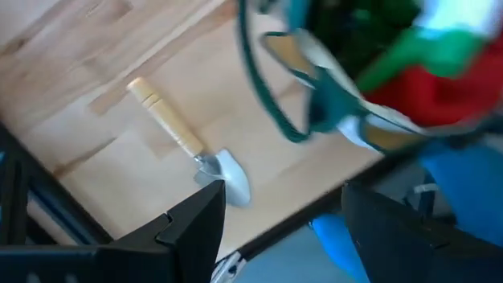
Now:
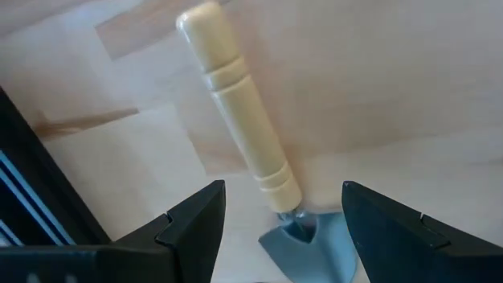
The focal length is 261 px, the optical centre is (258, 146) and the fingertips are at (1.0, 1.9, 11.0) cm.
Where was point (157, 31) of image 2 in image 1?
[120, 96]
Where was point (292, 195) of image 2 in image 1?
[196, 146]
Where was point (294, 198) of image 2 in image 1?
[198, 147]
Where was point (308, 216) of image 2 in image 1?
[211, 157]
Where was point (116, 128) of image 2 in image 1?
[104, 152]
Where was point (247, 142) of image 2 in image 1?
[171, 128]
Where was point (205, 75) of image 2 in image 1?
[143, 102]
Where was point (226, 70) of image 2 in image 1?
[151, 98]
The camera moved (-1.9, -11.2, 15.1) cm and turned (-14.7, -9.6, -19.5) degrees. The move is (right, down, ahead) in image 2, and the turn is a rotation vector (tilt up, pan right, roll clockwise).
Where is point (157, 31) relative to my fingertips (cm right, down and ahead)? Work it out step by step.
In image 1: (120, 96)
Lens distortion: too large to triangulate
Estimated depth: about 12.7 cm
Right of the camera = (x - centre x) * depth / focal length = (157 - 258) * 12.7 / 261 = -4.9 cm
Down from the camera = (y - centre y) * depth / focal length = (31 - 146) * 12.7 / 261 = -5.6 cm
From the fingertips = (right, down, depth) - fingertips = (-4.9, -5.6, 12.7) - (1.0, 1.9, 11.0) = (-5.9, -7.5, 1.7) cm
Between the fingers? no
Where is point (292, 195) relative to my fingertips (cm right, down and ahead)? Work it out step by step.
In image 1: (196, 146)
Lens distortion: small
With the camera's turn undone = (196, 146) rotated by (14.7, 9.6, 19.5) degrees = (254, 66)
Parallax in y = 66 - 195 = -129 px
Pixels from centre = 66 - 146 = -80 px
Depth = (focal length * move down - pixels from centre * move ahead) / parallax = (261 * (-11.2) - (-80) * 15.1) / (-129) = (-2923.2 - (-1208)) / (-129) = -1715.2 / (-129) = 13.3 cm
Right of the camera = (x - centre x) * depth / focal length = (292 - 258) * 13.3 / 261 = 1.7 cm
Down from the camera = (y - centre y) * depth / focal length = (195 - 146) * 13.3 / 261 = 2.5 cm
From the fingertips = (right, down, depth) - fingertips = (1.7, 2.5, 13.3) - (1.0, 1.9, 11.0) = (0.7, 0.6, 2.3) cm
Between the fingers? no
